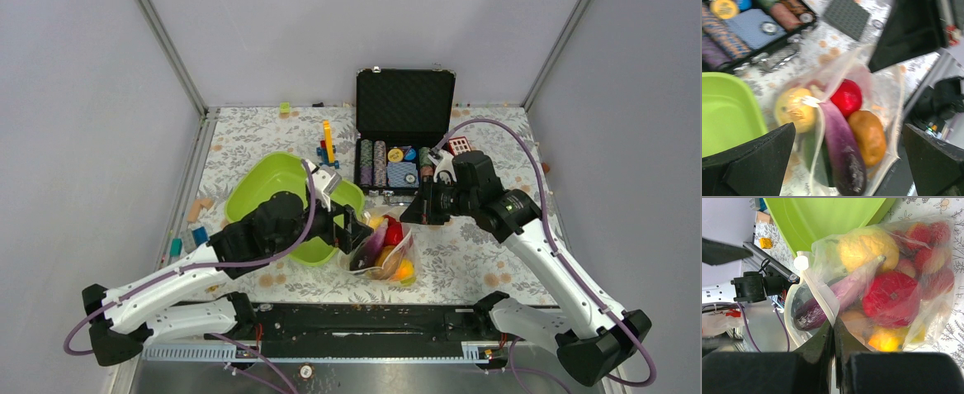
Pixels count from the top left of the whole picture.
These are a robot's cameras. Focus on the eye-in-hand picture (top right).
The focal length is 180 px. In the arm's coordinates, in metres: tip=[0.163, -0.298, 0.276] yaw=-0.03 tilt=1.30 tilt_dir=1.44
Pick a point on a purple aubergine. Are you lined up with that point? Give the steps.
Purple aubergine: pixel (842, 149)
Spot straight below the gripper: (818, 150)
Error right in the image ≈ 0.025 m
Error up in the image ≈ -0.001 m
Image right, in the arm's axes = (cos(yaw), sin(yaw)) = (cos(-0.03), sin(-0.03)) = (1.000, -0.030)
Image up, in the arm's axes = (-sin(yaw), cos(yaw)) = (0.030, 1.000)
Move = error right * image right + error up * image up = 0.025 * (1.000, -0.030) + (-0.001) * (0.030, 1.000) = (0.025, -0.002) m
Target = tip + move = (0.163, -0.298) + (0.025, -0.002) = (0.188, -0.300) m
Length of the move = sqrt(0.025^2 + (-0.002)^2) = 0.025 m
Lined up (within 0.02 m)? 0.025 >= 0.02, so no
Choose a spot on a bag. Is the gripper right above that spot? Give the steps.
Bag: pixel (886, 92)
Spot straight below the gripper: (818, 150)
Error right in the image ≈ 0.210 m
Error up in the image ≈ 0.198 m
Image right, in the arm's axes = (cos(yaw), sin(yaw)) = (cos(-0.03), sin(-0.03)) = (1.000, -0.030)
Image up, in the arm's axes = (-sin(yaw), cos(yaw)) = (0.030, 1.000)
Move = error right * image right + error up * image up = 0.210 * (1.000, -0.030) + 0.198 * (0.030, 1.000) = (0.216, 0.192) m
Target = tip + move = (0.163, -0.298) + (0.216, 0.192) = (0.379, -0.106) m
Length of the move = sqrt(0.216^2 + 0.192^2) = 0.289 m
Lined up (within 0.02 m)? 0.289 >= 0.02, so no
